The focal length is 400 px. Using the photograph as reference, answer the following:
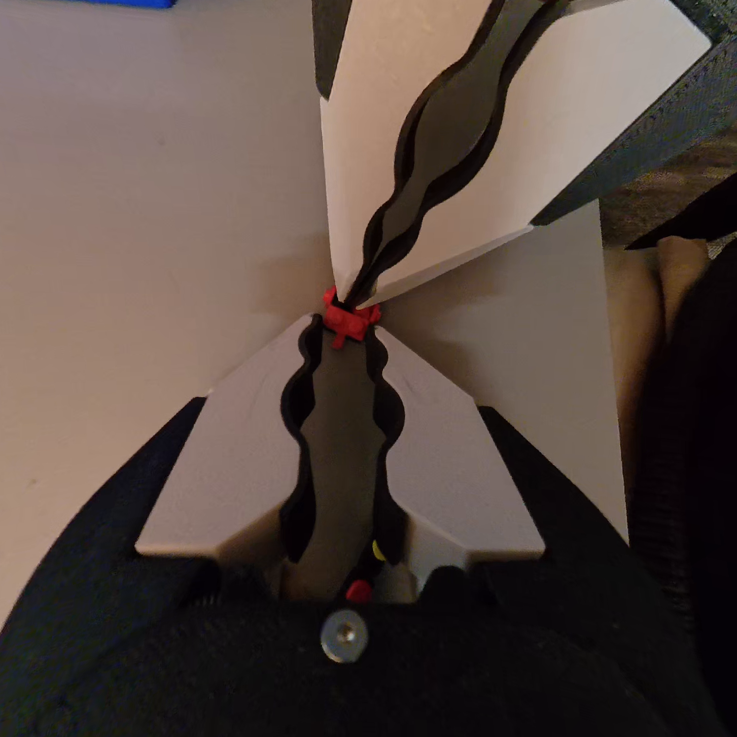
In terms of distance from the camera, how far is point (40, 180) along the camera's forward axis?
0.138 meters

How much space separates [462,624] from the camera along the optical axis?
0.052m

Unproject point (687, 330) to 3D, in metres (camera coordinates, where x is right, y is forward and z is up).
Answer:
(0.170, 0.221, 0.020)

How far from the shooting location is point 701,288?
23.6 cm

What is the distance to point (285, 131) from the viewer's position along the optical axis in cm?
15.6

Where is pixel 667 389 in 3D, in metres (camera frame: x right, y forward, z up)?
(0.152, 0.211, -0.011)

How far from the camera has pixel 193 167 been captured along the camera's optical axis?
14.9 cm

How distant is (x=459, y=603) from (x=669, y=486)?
182 millimetres

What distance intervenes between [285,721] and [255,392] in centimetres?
6.6

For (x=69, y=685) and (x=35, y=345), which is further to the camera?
(x=35, y=345)

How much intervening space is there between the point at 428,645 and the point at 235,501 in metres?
0.039

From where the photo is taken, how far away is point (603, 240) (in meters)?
0.984

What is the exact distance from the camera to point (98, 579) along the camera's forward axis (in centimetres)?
5.8

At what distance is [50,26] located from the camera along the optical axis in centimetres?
14.2

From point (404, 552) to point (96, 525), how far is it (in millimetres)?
54

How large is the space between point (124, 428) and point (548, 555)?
5.42 inches

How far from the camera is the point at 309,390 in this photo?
10.0cm

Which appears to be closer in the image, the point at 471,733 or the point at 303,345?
the point at 471,733

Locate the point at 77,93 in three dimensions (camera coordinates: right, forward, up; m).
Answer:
(-0.109, 0.142, 0.102)

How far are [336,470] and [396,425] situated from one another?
5.8 cm
